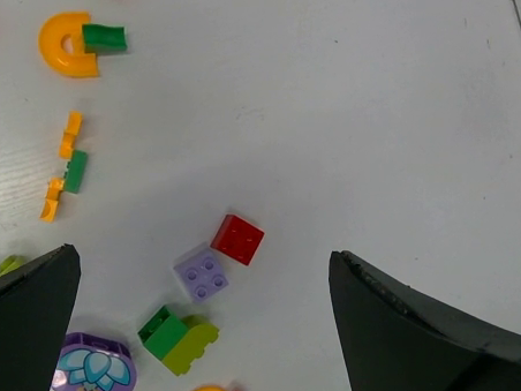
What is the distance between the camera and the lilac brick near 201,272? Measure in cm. 35.8 cm
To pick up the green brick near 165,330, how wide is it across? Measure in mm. 31 mm
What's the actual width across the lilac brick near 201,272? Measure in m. 0.032 m
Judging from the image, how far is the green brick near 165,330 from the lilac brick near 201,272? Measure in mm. 52 mm
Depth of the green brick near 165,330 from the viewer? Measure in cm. 33.8 cm
